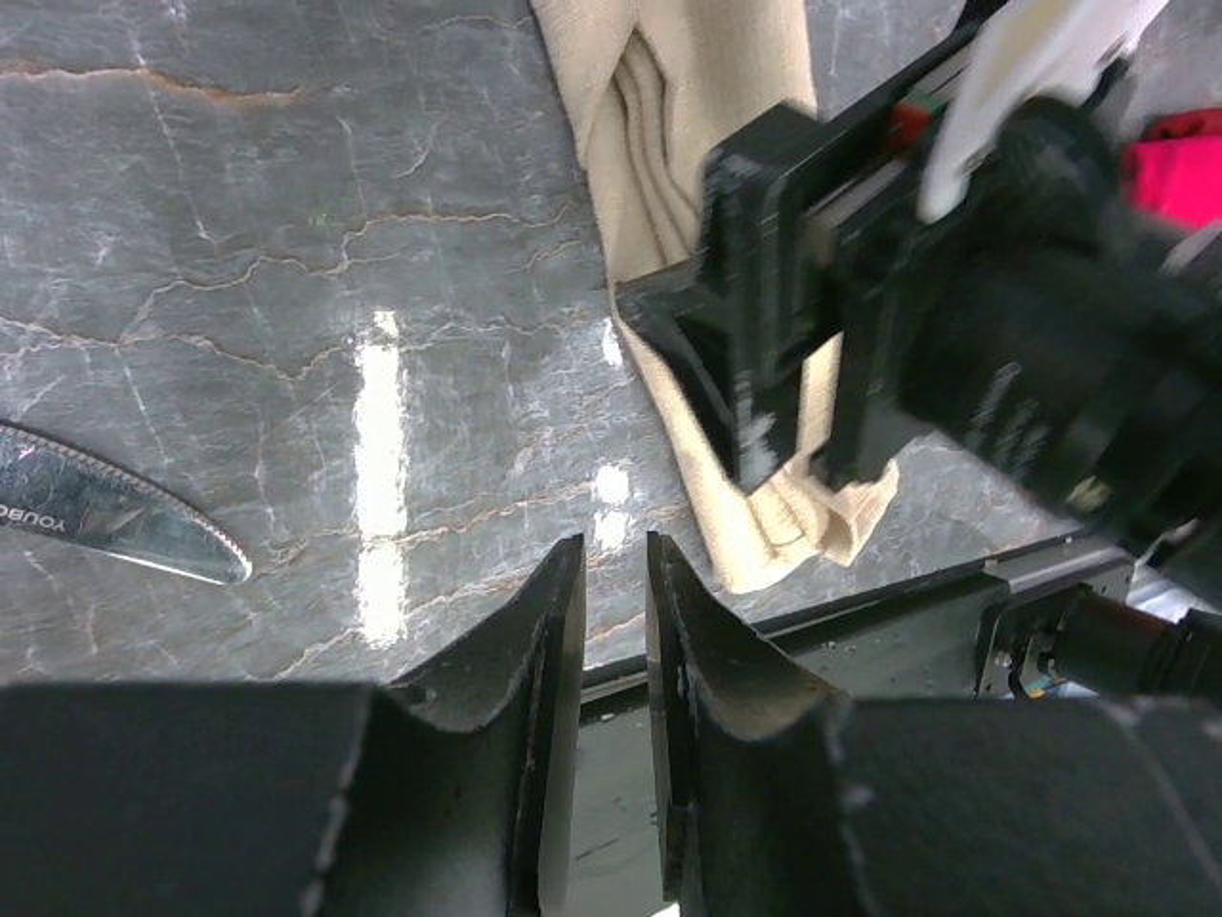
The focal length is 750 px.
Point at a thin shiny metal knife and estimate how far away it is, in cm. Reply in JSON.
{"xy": [65, 495], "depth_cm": 17.4}
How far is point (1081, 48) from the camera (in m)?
0.125
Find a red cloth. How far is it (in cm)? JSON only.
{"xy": [1173, 172], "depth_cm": 39.3}
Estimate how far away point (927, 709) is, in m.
0.033
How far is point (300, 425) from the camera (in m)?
0.202
